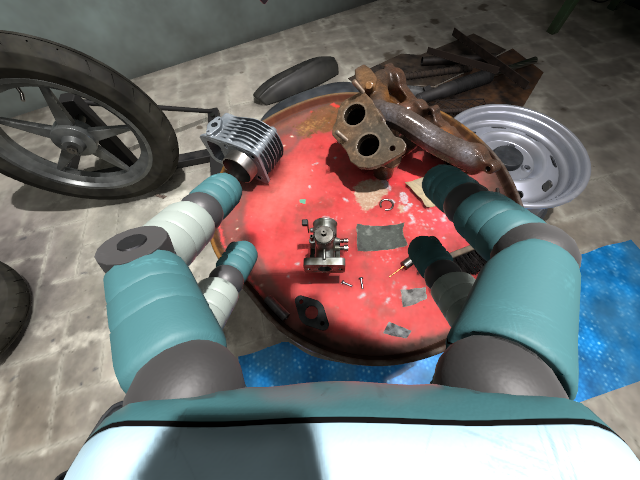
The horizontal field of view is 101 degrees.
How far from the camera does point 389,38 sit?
124.3 centimetres

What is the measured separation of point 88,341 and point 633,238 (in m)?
1.52

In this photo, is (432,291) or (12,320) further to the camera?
(12,320)

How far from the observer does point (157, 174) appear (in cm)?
79.8

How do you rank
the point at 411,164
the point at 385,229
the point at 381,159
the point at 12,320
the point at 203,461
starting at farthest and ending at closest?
the point at 12,320
the point at 411,164
the point at 385,229
the point at 381,159
the point at 203,461

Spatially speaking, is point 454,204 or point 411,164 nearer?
point 454,204

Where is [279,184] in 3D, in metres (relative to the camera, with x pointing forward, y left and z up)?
(0.538, 0.083, 0.114)

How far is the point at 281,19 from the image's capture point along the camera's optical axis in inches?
50.12

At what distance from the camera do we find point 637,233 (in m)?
0.75

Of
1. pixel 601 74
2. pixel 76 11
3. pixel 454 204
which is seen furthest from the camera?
pixel 601 74

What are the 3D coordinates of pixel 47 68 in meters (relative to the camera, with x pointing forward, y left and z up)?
(0.513, 0.532, 0.335)

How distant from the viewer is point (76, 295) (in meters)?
0.74

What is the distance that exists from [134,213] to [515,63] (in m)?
1.53

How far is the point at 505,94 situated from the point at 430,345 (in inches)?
44.14

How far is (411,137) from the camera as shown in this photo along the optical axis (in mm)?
470

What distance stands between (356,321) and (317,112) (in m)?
0.49

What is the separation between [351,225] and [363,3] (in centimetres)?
152.5

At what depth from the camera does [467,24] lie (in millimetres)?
1265

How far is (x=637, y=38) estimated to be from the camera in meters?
1.16

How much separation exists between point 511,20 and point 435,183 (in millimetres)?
1782

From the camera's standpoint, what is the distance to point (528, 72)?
108.4 cm

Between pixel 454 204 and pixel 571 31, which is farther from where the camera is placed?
pixel 571 31

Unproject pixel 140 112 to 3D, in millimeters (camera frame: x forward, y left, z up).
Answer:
(628, 429, 305)
